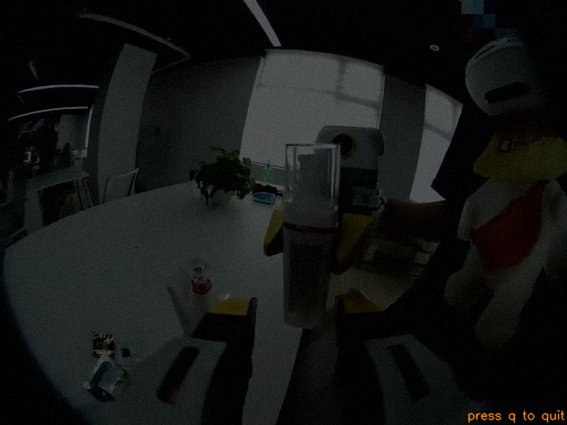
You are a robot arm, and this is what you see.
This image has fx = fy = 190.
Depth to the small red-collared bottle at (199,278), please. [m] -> 0.283 metres
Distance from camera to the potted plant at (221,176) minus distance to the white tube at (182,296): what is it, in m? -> 0.724 metres
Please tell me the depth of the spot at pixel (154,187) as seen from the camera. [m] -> 2.878 metres
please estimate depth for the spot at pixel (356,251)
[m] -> 0.099 metres
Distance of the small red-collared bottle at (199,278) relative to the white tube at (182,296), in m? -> 0.057 metres
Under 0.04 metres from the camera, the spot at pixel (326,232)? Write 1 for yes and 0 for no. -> 0
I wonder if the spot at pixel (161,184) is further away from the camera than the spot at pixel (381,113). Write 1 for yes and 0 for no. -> 1
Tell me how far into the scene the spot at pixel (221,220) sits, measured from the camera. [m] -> 0.879 metres
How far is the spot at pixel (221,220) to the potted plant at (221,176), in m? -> 0.247 metres
